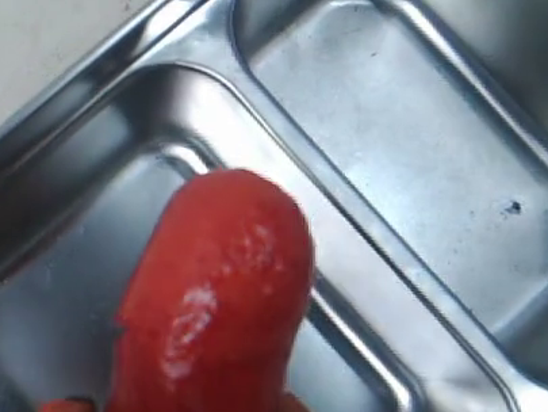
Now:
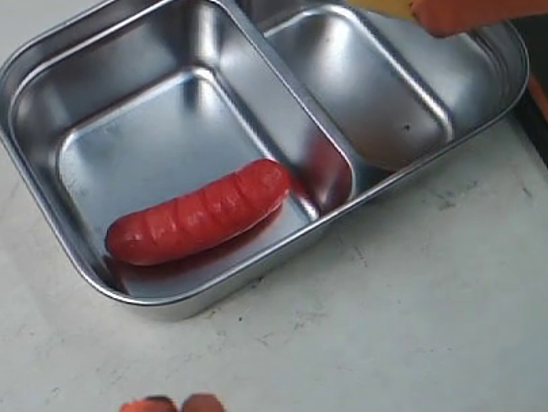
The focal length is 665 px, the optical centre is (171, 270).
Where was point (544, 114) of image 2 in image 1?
out of view
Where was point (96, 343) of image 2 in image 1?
out of view
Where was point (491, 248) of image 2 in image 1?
out of view
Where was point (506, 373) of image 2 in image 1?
out of view
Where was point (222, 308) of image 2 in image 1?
out of view
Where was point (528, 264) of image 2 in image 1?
out of view
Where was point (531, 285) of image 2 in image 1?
out of view
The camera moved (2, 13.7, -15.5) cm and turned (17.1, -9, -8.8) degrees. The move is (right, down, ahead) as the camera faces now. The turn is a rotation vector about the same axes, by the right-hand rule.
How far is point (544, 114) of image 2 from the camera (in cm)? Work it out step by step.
Match in image 1: out of view, so can't triangulate
Depth by eye: about 34.5 cm
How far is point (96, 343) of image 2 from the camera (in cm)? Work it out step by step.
Match in image 1: out of view, so can't triangulate
Depth by eye: about 32.0 cm
